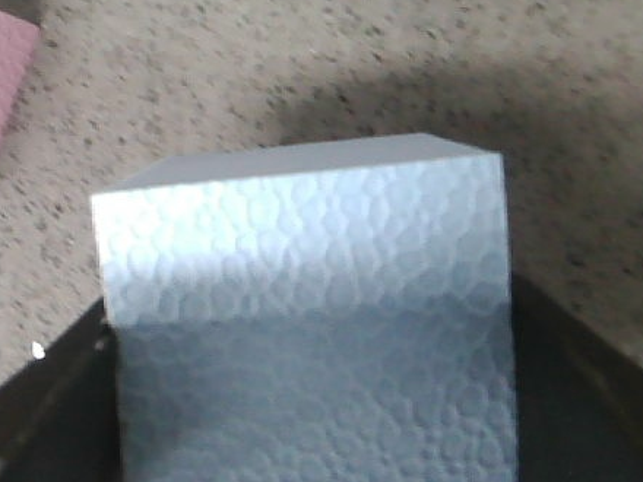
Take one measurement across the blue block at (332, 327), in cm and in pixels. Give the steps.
Real span ≈ 5.5 cm
Edge pixels: (117, 337), (511, 319)
Apparent span = √((511 - 117)² + (337 - 319)²) = 394 px
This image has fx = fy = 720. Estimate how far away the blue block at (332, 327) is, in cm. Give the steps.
Distance = focal length · real span / apparent span = 720 · 5.5 / 394 = 10.1 cm
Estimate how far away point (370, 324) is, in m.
0.106
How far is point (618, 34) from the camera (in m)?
0.194
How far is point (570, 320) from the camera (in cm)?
9.6
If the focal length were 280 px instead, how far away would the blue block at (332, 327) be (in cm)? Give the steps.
Distance = focal length · real span / apparent span = 280 · 5.5 / 394 = 3.9 cm
